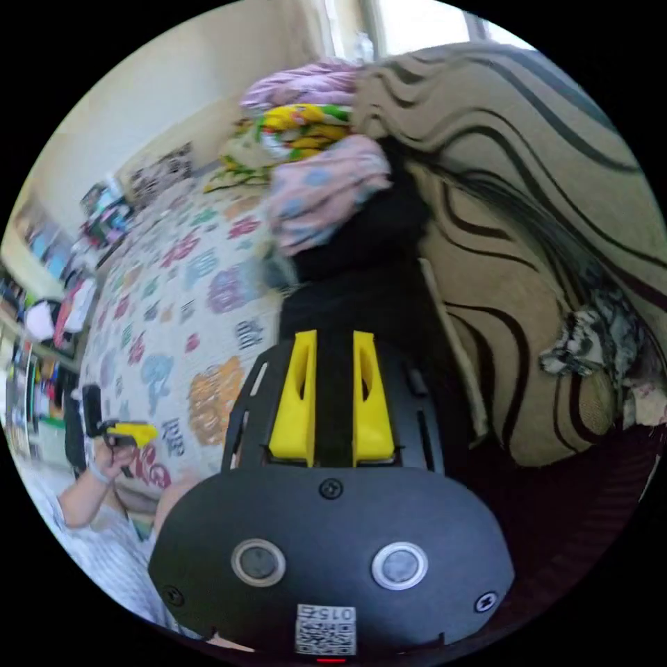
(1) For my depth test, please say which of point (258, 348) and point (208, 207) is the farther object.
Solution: Point (208, 207)
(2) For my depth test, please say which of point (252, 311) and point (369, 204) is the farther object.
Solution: Point (252, 311)
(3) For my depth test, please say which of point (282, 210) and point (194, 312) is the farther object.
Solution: Point (194, 312)
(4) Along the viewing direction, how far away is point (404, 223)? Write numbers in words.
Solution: Twenty-nine centimetres
